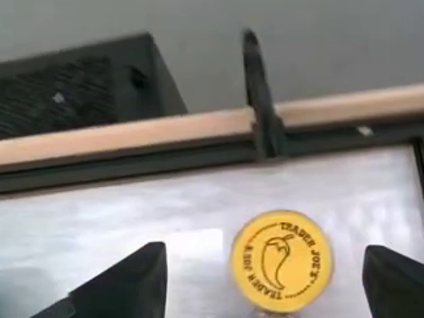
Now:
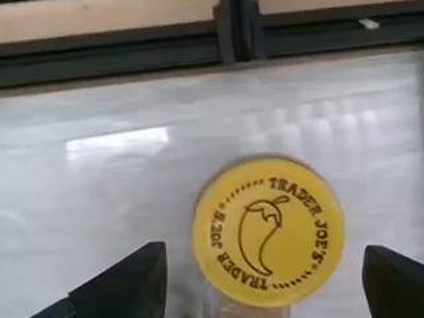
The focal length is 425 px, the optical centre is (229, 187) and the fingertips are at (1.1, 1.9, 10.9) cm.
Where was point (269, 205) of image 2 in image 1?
[281, 240]
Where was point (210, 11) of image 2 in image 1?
[248, 125]
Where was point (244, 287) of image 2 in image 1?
[266, 298]
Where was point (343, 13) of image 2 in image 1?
[344, 124]
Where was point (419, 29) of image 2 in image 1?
[403, 132]
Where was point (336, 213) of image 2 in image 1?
[325, 246]
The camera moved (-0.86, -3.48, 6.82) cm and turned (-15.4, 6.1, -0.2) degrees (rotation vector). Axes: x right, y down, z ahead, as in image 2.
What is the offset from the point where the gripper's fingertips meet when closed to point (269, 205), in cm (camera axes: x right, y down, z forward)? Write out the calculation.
Match in image 1: (281, 240)
Lens distortion: small
Corrected for the turn = (281, 240) rotated by (15.4, -6.1, 0.2) degrees = (235, 125)
Parallax in y = 125 - 205 = -80 px
Pixels from centre = 125 - 187 = -62 px
Depth = (focal length * move down - pixels from centre * move ahead) / parallax = (425 * (-3.48) - (-62) * 6.82) / (-80) = (-1479 - (-422.84)) / (-80) = -1056.16 / (-80) = 13.2 cm
Right of the camera = (x - centre x) * depth / focal length = (269 - 229) * 13.2 / 425 = 1.2 cm
Down from the camera = (y - centre y) * depth / focal length = (205 - 187) * 13.2 / 425 = 0.6 cm
From the fingertips = (right, down, depth) - fingertips = (1.2, 0.6, 13.2) - (1.1, 1.9, 10.9) = (0.1, -1.3, 2.3) cm
Is that point where the fingertips would close? no
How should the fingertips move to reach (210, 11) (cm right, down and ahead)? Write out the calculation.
Match in image 1: (248, 125)
Lens distortion: small, but the shift is too small to rely on once the turn is undone
Depth by eye ~ 22.4 cm
Right of the camera = (x - centre x) * depth / focal length = (210 - 229) * 22.4 / 425 = -1.0 cm
Down from the camera = (y - centre y) * depth / focal length = (11 - 187) * 22.4 / 425 = -9.3 cm
From the fingertips = (right, down, depth) - fingertips = (-1.0, -9.3, 22.4) - (1.1, 1.9, 10.9) = (-2.1, -11.2, 11.5) cm
Is that point where the fingertips would close? no
